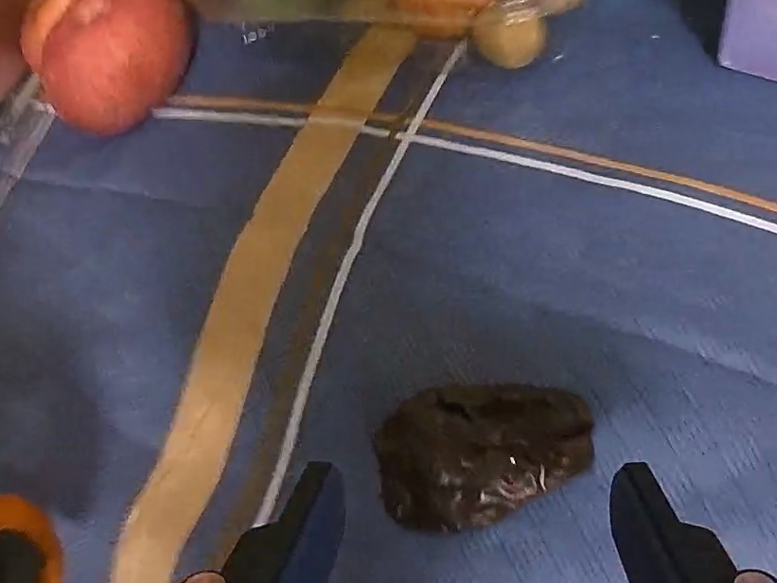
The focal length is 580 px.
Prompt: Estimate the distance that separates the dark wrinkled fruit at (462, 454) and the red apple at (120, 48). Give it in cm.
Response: 21.4

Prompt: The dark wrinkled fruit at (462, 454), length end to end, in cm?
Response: 5.2

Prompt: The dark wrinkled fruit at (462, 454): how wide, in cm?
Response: 3.4

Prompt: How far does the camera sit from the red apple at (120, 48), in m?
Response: 0.191

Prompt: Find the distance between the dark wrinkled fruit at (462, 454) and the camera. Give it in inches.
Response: 5.3

